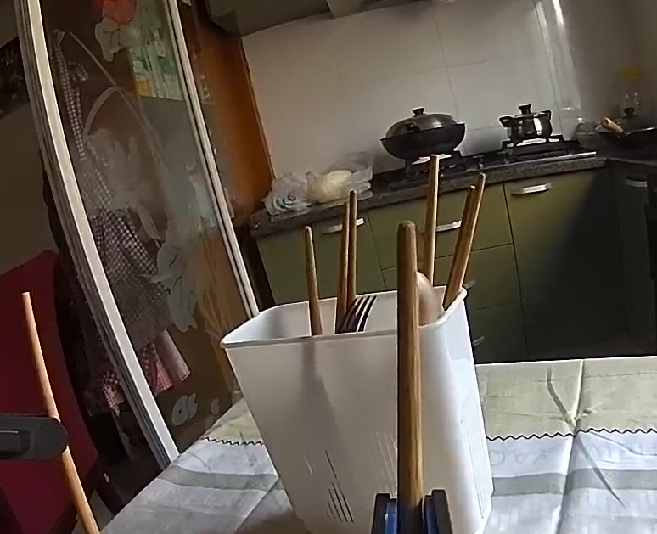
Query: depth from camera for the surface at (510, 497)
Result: The depth is 0.32 m.
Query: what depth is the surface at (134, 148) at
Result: Roughly 1.19 m.
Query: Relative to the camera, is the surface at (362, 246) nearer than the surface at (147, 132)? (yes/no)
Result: No.
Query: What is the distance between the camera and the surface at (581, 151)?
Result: Roughly 1.73 m from the viewpoint.
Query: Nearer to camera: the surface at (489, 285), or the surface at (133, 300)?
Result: That's the surface at (133, 300).
